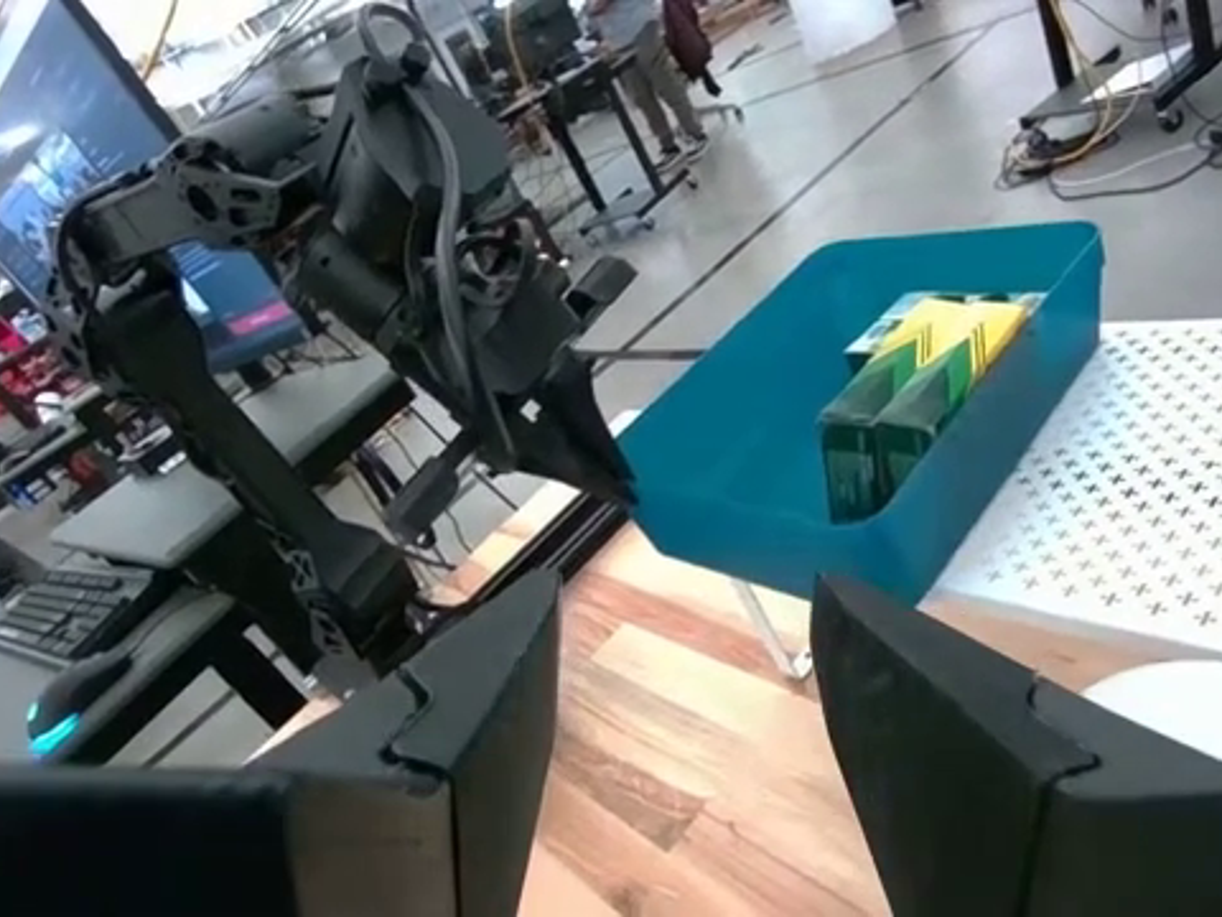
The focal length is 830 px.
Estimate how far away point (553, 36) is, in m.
4.874
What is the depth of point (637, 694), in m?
0.627
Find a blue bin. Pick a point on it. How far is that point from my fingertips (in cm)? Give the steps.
Where the fingertips would meet: at (689, 603), depth ≈ 10.9 cm
Blue bin: at (719, 444), depth ≈ 52.3 cm
Forward = object depth - fingertip depth = 52.3 - 10.9 = 41.4 cm
Right of the fingertips ≈ 5.9 cm
Down from the fingertips ≈ -2.9 cm
Total distance = √(forward² + right² + down²) = √(41.4² + 5.9² + (-2.9)²) = 41.9 cm
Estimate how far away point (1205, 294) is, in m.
2.294
